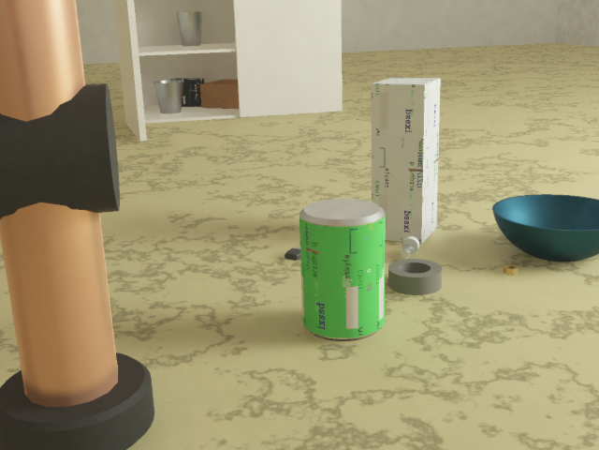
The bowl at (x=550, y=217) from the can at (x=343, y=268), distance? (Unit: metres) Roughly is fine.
I get 0.39 m.
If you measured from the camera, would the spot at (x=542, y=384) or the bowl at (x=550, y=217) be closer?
the spot at (x=542, y=384)
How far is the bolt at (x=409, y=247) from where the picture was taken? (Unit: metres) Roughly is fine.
It's 0.82 m away.
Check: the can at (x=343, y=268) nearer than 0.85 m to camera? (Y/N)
Y
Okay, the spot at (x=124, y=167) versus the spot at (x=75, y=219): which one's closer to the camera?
Looks like the spot at (x=75, y=219).
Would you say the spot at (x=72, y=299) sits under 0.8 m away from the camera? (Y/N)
Y
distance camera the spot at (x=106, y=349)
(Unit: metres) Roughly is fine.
Somewhere near 0.48 m.
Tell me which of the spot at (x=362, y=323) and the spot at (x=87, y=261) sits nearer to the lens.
Looks like the spot at (x=87, y=261).
